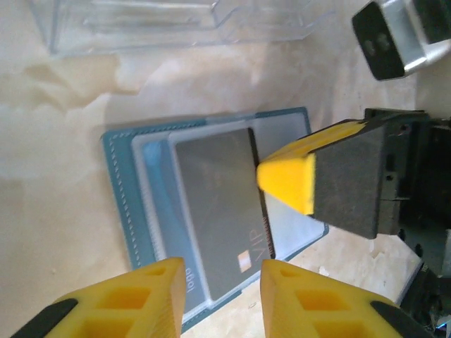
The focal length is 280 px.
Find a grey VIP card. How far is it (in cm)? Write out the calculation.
Location: (226, 205)
Endpoints: (212, 136), (243, 281)
Span in pixels = sqrt((243 - 212)**2 + (281 - 136)**2) = 148 px
Real span ~ 8.5 cm
Distance from the camera = focal length * real span / span in pixels = 280 * 8.5 / 148 = 16.1 cm
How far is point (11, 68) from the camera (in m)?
0.106
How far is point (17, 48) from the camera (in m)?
0.108
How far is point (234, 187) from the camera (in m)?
0.160
